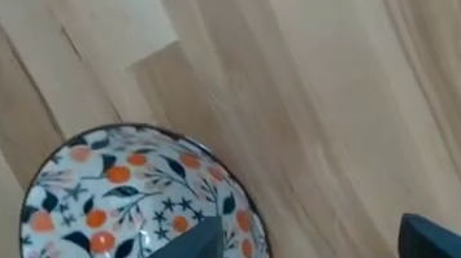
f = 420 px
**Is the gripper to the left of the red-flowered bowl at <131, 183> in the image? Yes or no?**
No.

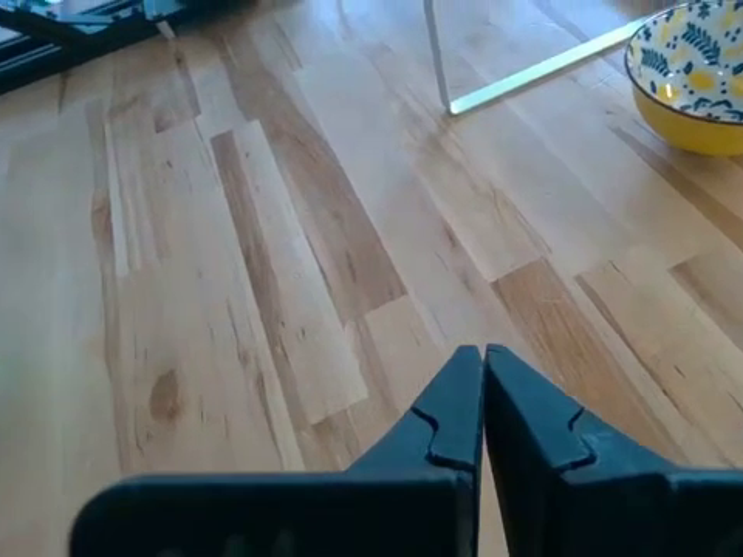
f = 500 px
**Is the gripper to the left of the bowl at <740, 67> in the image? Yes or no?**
Yes.

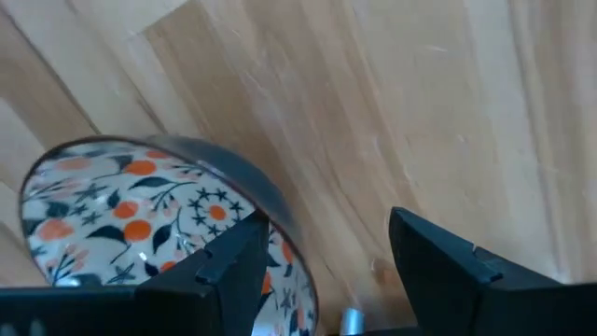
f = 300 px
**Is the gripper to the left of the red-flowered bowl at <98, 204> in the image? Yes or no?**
No.

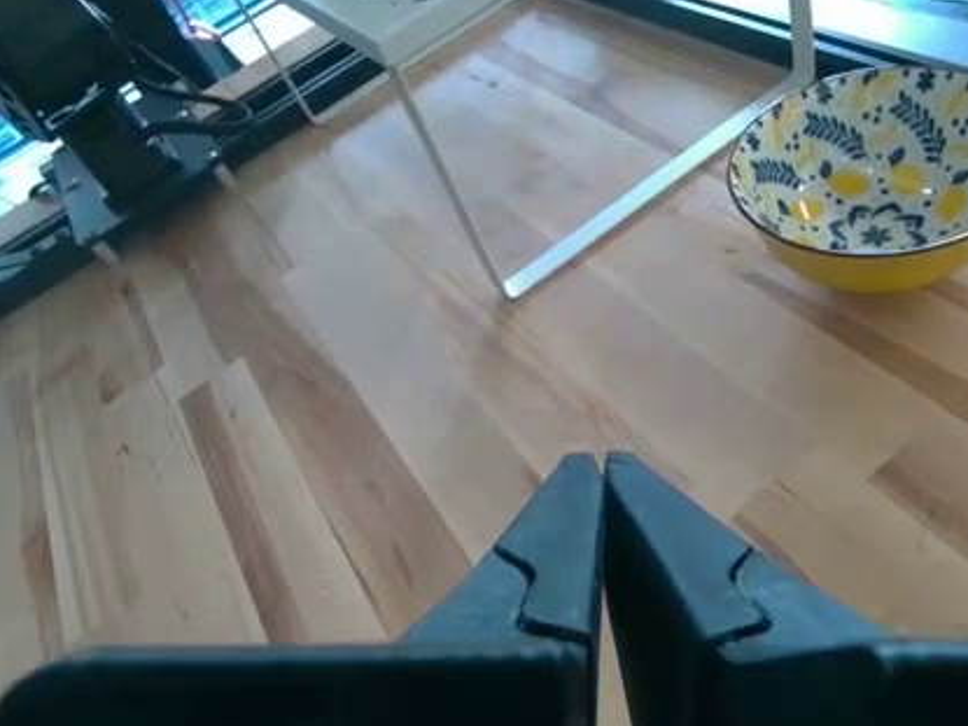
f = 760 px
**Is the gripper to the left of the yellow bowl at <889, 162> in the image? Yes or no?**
Yes.

